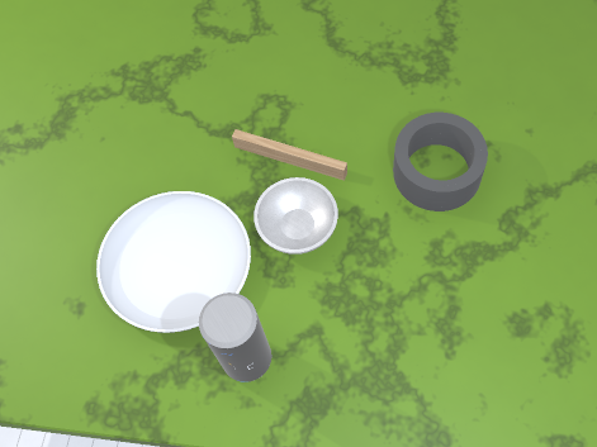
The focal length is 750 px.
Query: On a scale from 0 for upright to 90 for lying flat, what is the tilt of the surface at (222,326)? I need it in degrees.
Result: 90
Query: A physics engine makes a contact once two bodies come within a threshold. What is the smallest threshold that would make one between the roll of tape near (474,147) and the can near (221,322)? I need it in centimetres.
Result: 23.3
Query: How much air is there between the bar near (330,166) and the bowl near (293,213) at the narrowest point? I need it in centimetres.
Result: 2.6
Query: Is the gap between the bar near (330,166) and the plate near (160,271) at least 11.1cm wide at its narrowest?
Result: No
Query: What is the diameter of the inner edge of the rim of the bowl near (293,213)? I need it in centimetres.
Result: 8.6
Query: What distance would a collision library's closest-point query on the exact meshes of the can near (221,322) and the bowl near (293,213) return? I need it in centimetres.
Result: 9.2
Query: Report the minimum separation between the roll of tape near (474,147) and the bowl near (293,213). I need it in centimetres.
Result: 7.9
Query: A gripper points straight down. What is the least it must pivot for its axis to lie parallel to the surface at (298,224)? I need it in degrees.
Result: 90
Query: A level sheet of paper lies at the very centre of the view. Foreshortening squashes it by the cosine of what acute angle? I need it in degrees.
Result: 26
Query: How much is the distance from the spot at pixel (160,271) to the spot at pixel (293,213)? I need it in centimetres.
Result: 16.4
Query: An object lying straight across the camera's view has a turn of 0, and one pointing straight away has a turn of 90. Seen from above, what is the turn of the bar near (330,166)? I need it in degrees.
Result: 21
